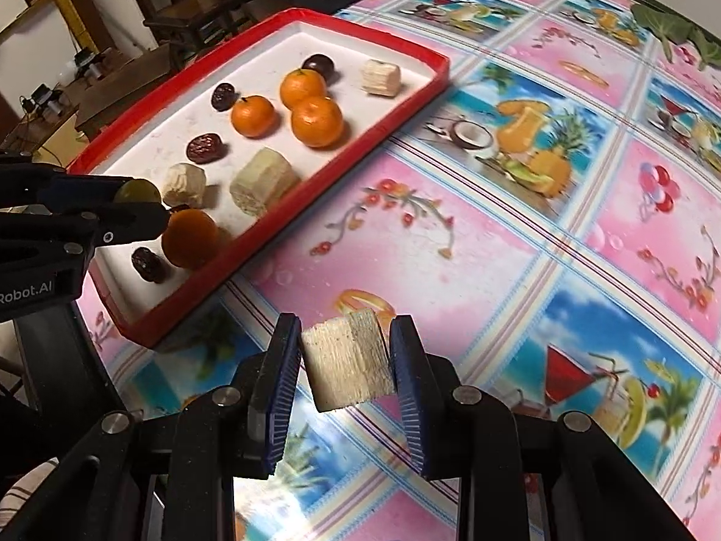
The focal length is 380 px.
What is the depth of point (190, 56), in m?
1.279
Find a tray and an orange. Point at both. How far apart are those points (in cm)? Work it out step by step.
Tray: pixel (148, 138), depth ≈ 31.2 cm
Orange: pixel (317, 118), depth ≈ 24.4 cm
Difference across the image ≈ 16.6 cm
Depth difference = 31.2 - 24.4 = 6.8 cm
Total distance = √(difference across the image² + depth difference²) = √(16.6² + 6.8²) = 17.9 cm
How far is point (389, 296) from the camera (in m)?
0.202
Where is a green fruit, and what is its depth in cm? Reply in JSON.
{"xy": [138, 190], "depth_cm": 16.9}
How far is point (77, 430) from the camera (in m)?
0.171
